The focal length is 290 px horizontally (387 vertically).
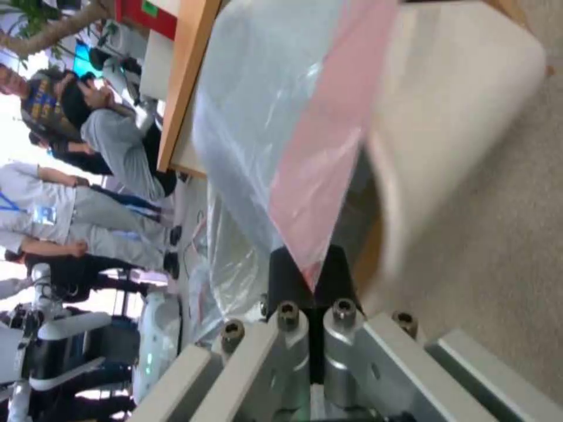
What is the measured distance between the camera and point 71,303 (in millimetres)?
1963

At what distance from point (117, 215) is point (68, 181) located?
0.361 meters

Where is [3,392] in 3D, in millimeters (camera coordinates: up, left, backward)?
(-711, 1478, -1481)

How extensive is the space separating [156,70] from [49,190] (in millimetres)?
1487

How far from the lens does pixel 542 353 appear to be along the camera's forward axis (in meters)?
0.360

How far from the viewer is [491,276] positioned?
1.385ft

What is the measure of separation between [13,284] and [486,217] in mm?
2196

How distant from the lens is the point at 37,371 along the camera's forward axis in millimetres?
1542

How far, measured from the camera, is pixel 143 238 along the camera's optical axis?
233.5 centimetres

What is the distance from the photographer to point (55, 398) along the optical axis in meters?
1.720

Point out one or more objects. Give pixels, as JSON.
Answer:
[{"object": "bag", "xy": [264, 118]}]

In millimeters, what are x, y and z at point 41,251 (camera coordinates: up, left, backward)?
(-189, 1586, -1830)

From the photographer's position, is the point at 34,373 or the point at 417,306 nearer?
the point at 417,306

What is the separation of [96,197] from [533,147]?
7.951ft

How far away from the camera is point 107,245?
2130 mm

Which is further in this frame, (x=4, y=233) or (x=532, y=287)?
(x=4, y=233)

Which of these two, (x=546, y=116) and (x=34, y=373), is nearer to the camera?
(x=546, y=116)

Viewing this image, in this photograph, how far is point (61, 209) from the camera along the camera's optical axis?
76.19 inches
